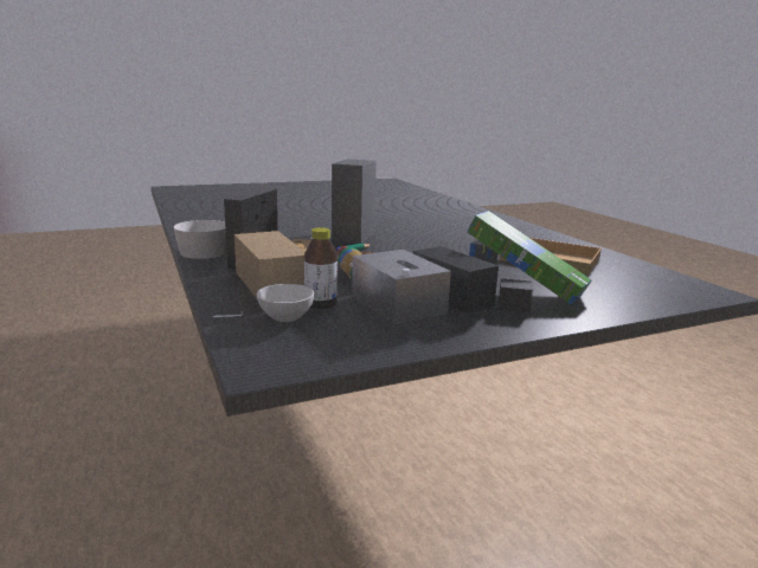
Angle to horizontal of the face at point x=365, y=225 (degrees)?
90
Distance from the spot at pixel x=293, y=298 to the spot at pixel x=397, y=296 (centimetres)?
18.2
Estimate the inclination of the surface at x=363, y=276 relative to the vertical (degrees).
0
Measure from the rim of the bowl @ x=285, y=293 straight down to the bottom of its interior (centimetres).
3.7
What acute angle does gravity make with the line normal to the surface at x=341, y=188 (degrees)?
90
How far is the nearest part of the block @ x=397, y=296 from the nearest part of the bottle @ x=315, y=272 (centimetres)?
3.8
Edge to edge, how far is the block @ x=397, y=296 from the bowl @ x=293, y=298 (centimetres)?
9.8
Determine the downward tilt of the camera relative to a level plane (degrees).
19
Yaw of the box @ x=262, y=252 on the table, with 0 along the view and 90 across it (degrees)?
27
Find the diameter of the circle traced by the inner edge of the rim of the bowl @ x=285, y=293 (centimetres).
8.6
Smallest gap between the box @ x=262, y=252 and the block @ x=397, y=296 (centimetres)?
7.7
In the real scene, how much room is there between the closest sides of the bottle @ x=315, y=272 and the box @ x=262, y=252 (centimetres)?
0.6
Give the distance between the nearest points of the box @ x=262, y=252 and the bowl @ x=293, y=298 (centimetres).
2.9
